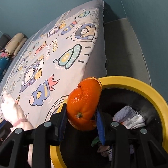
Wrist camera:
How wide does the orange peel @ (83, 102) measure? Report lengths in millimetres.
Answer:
It's about 35 millimetres across.
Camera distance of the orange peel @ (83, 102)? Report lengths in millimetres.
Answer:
Somewhere near 99 millimetres.
